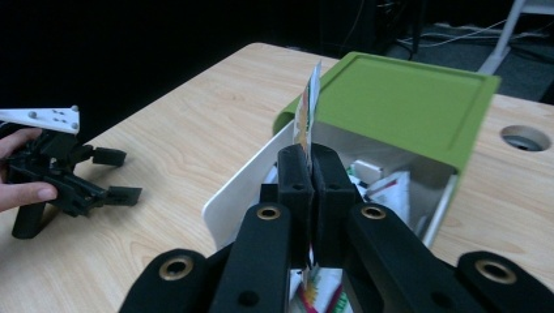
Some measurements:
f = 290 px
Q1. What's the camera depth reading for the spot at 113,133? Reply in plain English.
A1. About 490 mm from the camera.

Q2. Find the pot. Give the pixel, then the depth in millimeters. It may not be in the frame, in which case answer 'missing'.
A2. missing

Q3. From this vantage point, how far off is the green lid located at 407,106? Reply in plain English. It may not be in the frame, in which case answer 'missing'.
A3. The camera is 230 mm from the green lid located at 407,106.

